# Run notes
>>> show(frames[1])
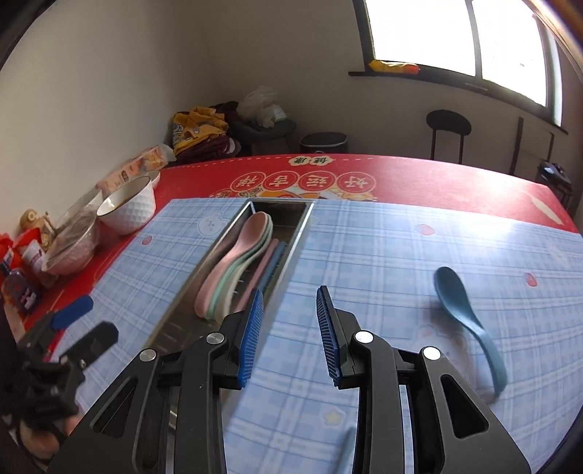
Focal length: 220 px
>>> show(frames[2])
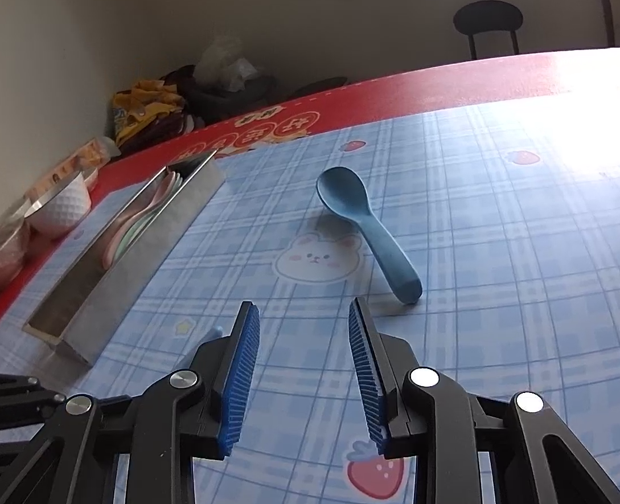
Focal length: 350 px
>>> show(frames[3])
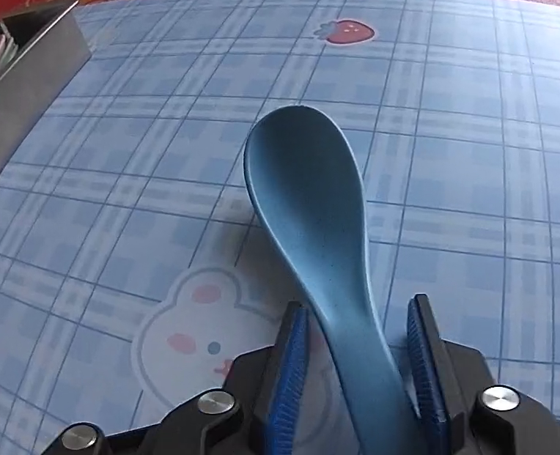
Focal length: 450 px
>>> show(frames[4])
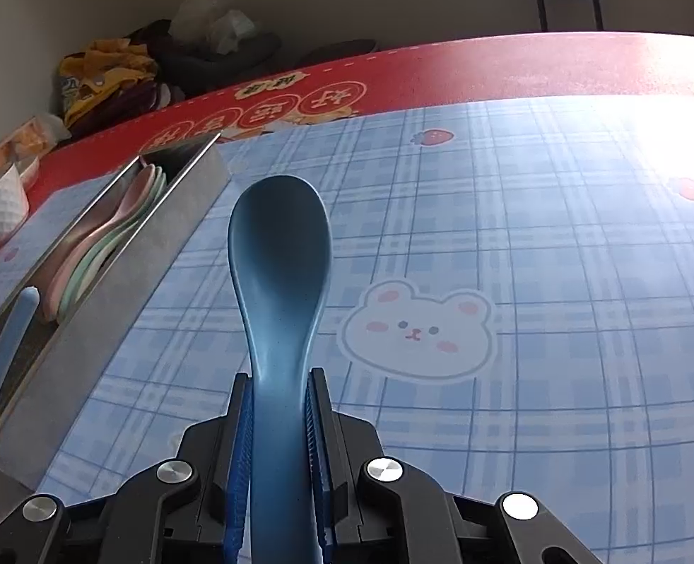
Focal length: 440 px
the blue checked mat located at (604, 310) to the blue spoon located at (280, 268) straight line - 0.13 meters
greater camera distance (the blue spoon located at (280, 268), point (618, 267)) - point (618, 267)
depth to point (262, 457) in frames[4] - 0.10 meters
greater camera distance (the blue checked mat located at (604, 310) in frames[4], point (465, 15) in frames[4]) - point (465, 15) in frames[4]
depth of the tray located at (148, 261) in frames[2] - 0.30 meters
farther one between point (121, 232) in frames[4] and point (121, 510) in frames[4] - point (121, 232) in frames[4]
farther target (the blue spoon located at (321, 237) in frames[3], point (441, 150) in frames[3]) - point (441, 150) in frames[3]
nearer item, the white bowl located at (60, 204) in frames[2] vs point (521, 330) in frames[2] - point (521, 330) in frames[2]
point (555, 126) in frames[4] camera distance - 0.27 meters
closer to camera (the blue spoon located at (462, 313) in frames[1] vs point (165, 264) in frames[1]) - the blue spoon located at (462, 313) in frames[1]
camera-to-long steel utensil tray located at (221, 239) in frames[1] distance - 0.25 meters
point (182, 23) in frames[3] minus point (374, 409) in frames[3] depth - 0.16 meters
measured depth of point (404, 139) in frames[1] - 0.98 meters
